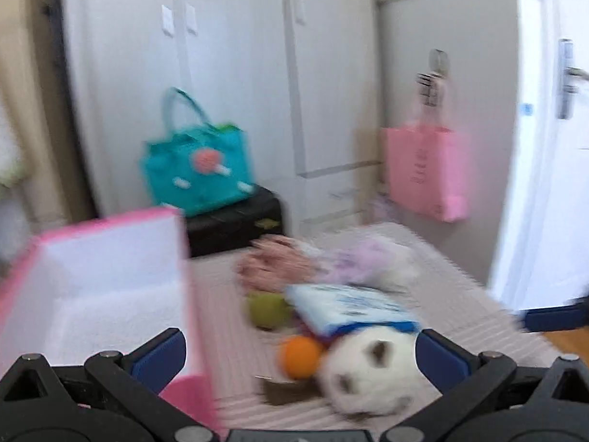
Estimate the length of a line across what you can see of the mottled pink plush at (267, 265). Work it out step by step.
True span ≈ 8.3 cm
Opposite edges: (239, 277), (302, 252)
Span in pixels = √((302 - 239)² + (277 - 252)²) = 68 px
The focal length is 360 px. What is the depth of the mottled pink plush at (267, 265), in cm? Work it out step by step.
Distance from the camera = focal length · true span / span in pixels = 360 · 8.3 / 68 = 43.9 cm
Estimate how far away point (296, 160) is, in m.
1.245
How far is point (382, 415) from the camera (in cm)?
28.3
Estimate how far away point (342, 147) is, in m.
1.289
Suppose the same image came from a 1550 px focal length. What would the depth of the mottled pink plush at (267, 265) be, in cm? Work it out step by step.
Distance from the camera = focal length · true span / span in pixels = 1550 · 8.3 / 68 = 189.2 cm
